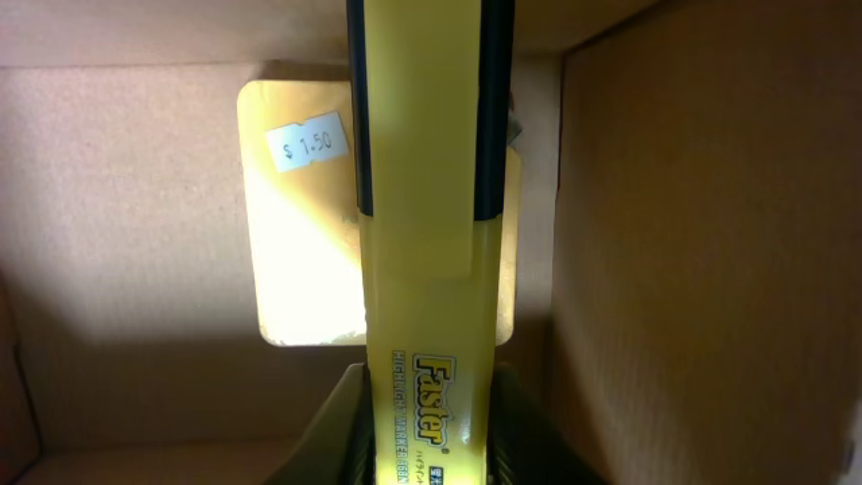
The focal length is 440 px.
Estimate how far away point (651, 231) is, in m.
0.088
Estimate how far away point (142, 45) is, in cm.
10.6
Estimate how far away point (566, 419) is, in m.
0.139
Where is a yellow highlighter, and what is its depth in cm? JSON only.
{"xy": [428, 46], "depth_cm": 5.9}
